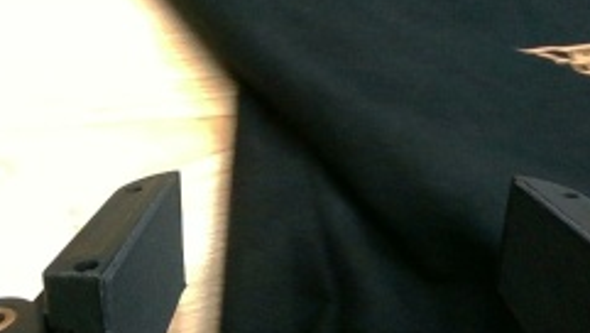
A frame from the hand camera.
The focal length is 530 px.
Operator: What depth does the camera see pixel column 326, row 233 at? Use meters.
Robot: 0.107 meters.
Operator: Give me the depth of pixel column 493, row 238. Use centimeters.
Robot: Looks like 10.8 centimeters.
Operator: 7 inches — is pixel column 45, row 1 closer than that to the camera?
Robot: yes
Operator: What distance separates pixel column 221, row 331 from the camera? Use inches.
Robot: Around 4.3 inches.
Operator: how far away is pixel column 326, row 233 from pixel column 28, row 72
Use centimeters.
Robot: roughly 8.6 centimeters
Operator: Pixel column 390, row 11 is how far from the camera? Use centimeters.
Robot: Roughly 16.6 centimeters from the viewpoint.
